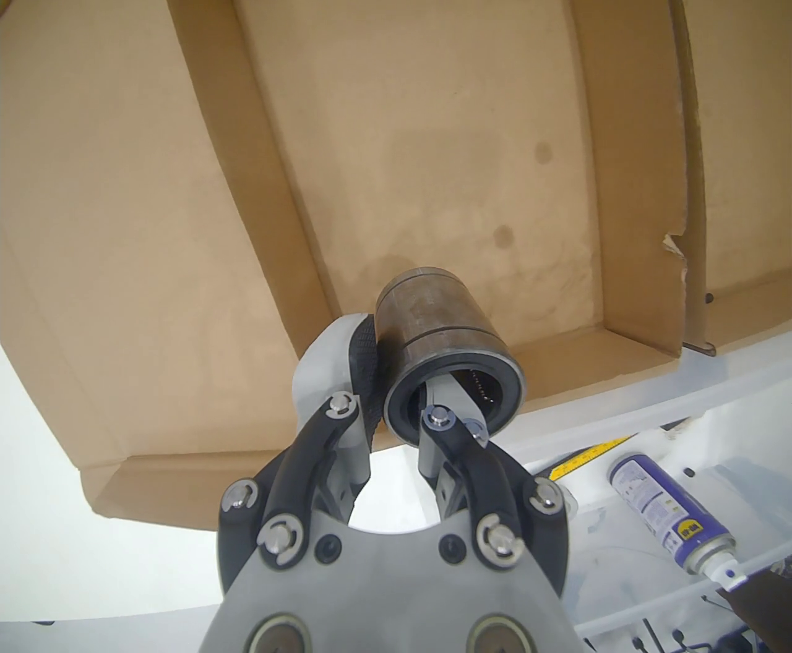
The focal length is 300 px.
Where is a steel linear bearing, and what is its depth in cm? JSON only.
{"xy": [433, 328], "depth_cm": 11.5}
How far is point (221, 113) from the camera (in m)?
0.140
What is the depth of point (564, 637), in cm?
4.5
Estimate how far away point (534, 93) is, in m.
0.181
